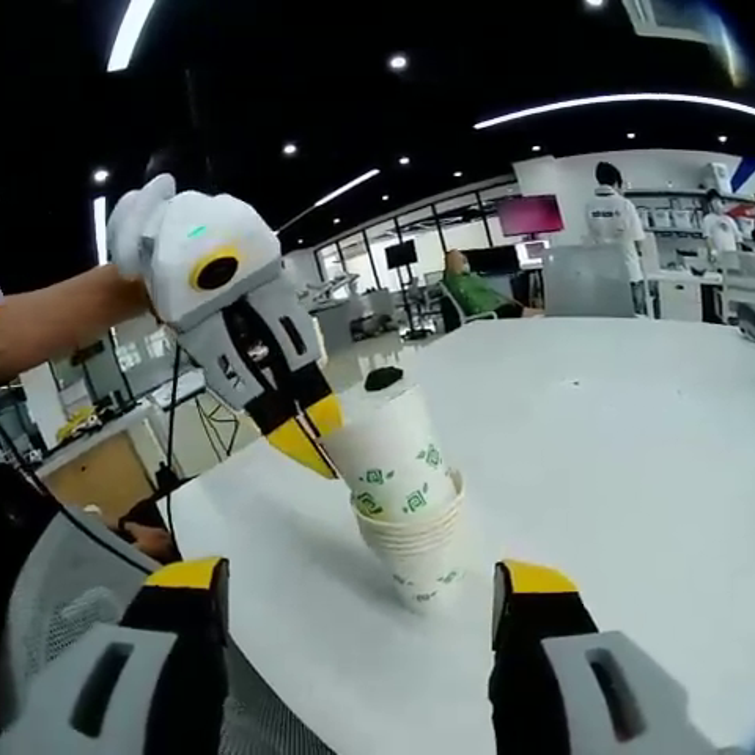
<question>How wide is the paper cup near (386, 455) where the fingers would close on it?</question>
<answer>Looks like 5.7cm.</answer>
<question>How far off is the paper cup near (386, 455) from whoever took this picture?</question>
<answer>Around 17.7cm.</answer>
